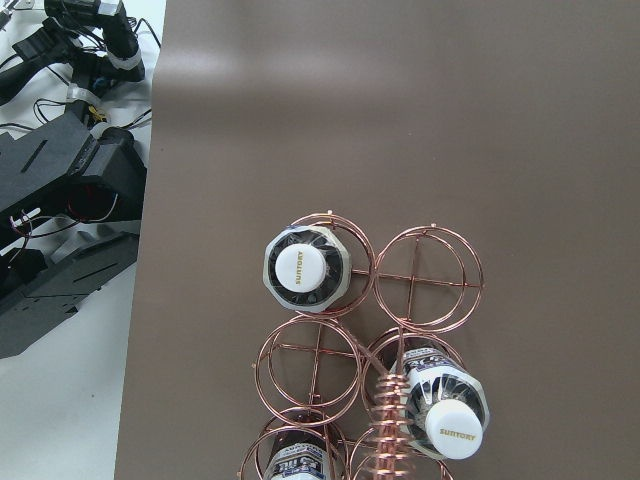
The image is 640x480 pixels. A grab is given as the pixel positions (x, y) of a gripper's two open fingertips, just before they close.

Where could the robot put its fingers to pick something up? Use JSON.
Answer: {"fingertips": [[292, 323], [325, 210]]}

